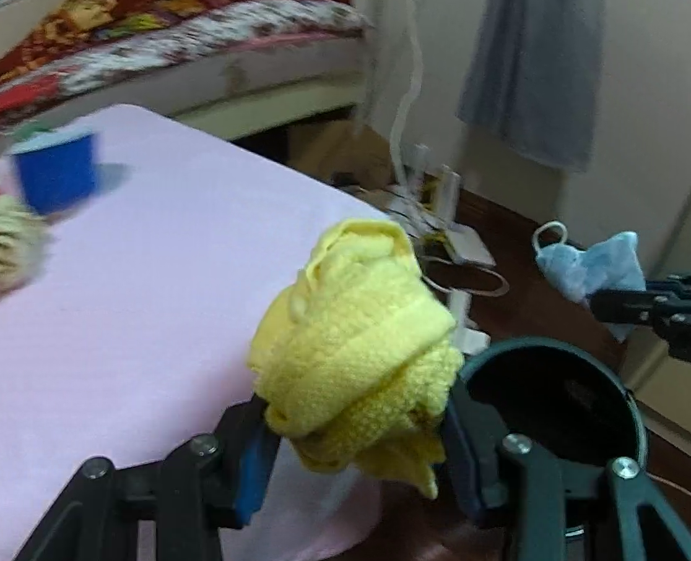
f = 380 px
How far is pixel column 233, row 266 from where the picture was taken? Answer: Approx. 18.4 centimeters
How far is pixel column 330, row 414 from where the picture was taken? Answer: Approx. 8.6 centimeters
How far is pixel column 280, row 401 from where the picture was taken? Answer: Approx. 9.0 centimeters
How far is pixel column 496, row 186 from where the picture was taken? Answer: Approx. 93.8 centimeters
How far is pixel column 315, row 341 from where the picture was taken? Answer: Approx. 8.9 centimeters
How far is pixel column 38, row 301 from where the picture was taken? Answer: Approx. 16.4 centimeters
